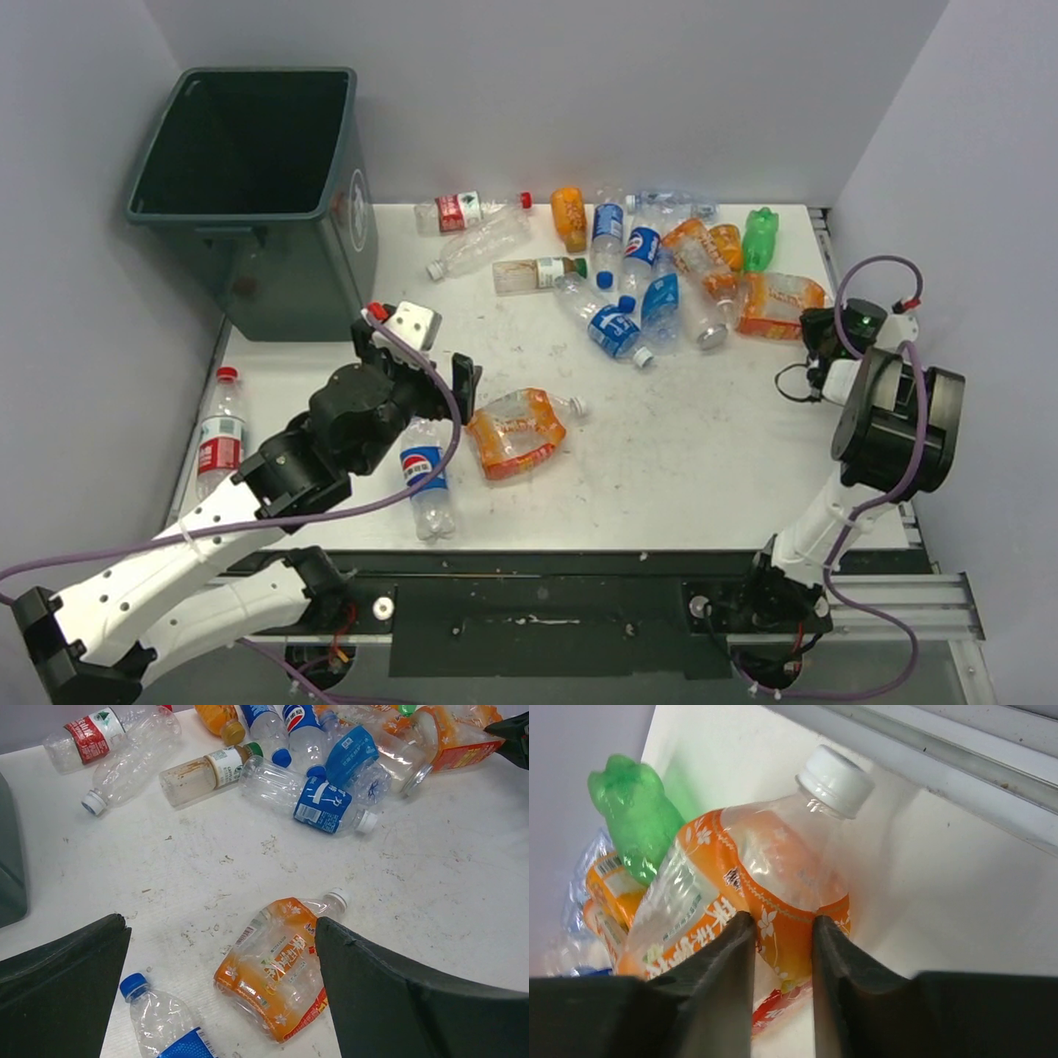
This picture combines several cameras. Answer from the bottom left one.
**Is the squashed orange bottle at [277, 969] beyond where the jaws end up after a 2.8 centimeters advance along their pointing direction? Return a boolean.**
True

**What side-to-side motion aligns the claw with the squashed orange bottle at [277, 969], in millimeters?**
Right 54 millimeters

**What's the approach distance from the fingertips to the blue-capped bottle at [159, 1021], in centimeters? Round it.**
2 centimeters

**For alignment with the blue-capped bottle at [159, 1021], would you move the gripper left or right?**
Left

